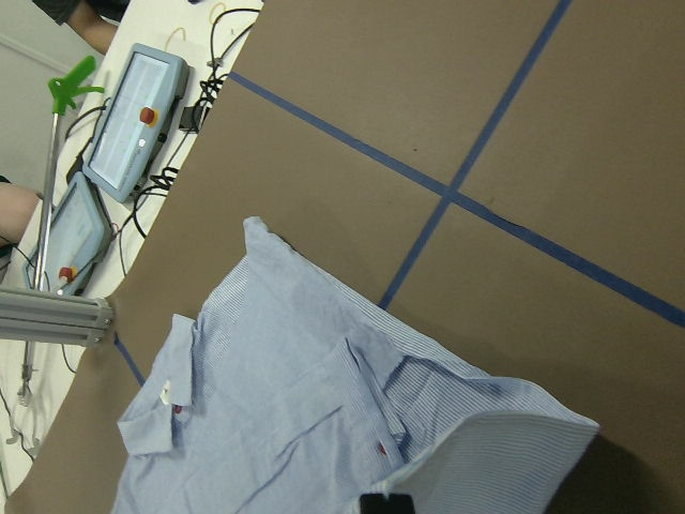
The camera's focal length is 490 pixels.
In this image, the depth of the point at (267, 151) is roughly 0.59 m.
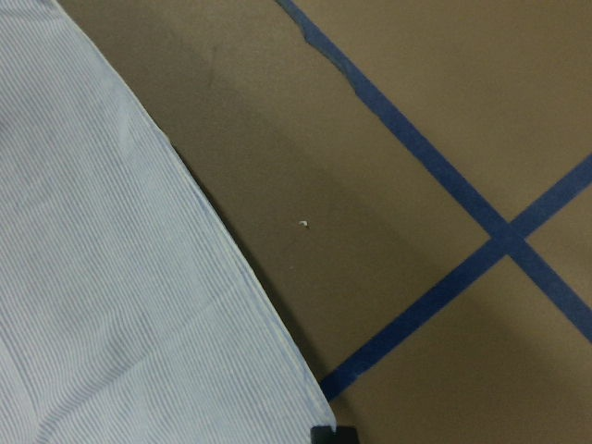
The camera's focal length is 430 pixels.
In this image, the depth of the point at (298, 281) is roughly 0.22 m.
